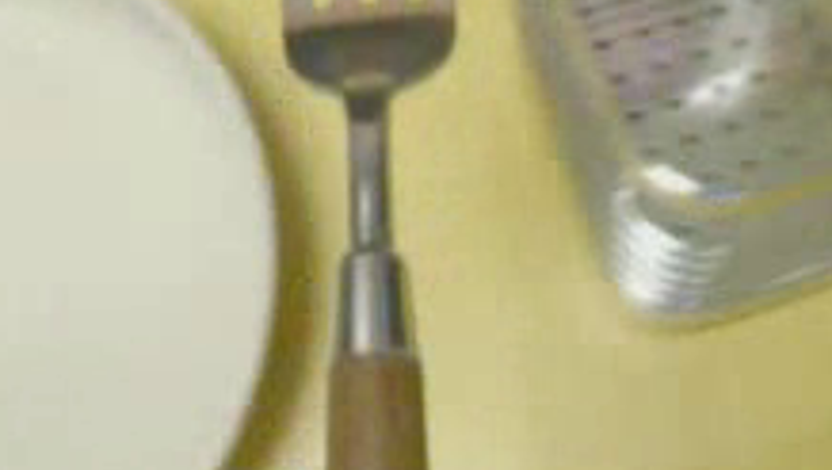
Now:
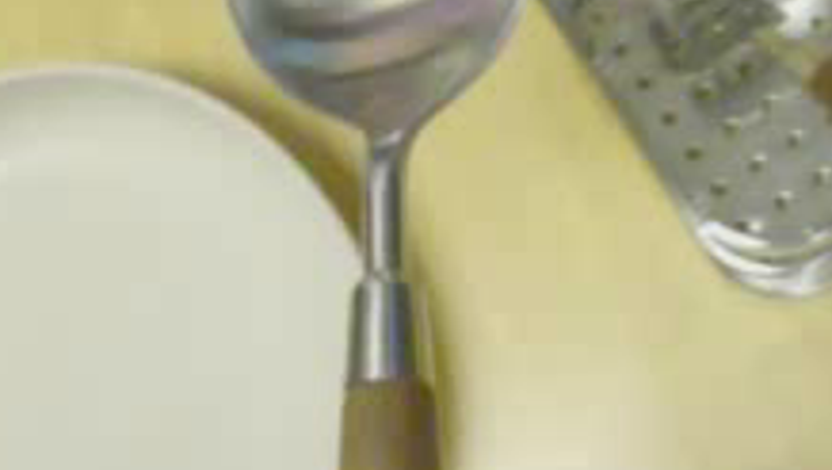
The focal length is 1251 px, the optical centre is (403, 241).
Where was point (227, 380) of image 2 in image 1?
[77, 277]
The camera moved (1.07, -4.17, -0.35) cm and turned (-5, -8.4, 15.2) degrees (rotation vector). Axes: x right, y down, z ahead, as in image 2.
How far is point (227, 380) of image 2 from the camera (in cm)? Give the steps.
In image 1: (77, 277)
Lens distortion: too large to triangulate
Depth ≈ 31.1 cm
